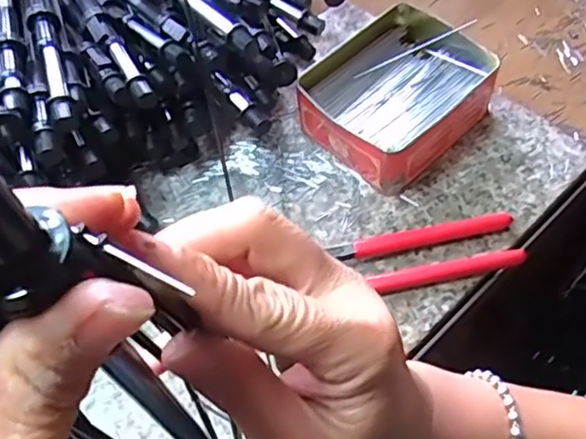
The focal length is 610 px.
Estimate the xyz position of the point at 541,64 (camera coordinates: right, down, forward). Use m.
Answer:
(0.213, -0.133, 0.515)

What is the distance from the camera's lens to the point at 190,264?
15.6 cm

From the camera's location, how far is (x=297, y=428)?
186mm

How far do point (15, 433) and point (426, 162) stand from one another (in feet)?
1.158

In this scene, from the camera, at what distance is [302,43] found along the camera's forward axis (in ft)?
1.636

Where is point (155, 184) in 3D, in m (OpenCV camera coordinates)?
(-0.099, -0.025, 0.452)

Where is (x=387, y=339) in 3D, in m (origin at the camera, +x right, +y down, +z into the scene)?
(0.028, 0.036, 0.181)

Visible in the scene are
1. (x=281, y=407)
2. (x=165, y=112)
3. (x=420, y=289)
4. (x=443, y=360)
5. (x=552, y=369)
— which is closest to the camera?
(x=281, y=407)

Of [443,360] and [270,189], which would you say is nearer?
[270,189]

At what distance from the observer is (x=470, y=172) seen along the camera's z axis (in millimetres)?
431

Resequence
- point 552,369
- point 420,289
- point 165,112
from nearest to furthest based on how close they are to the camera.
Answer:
point 420,289 → point 165,112 → point 552,369

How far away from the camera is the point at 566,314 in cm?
95.7

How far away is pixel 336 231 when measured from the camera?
0.418 m

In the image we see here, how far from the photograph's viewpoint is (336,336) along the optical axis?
6.85 inches

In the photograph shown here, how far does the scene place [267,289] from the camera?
17.3cm

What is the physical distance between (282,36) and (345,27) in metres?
0.067

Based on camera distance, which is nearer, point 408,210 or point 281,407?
point 281,407

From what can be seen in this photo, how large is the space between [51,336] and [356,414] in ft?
0.347

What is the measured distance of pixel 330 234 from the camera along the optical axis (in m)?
0.417

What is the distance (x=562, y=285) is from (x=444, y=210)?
64.8 cm

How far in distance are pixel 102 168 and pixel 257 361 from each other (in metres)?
0.234

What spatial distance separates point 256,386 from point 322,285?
36mm

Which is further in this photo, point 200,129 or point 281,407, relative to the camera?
point 200,129
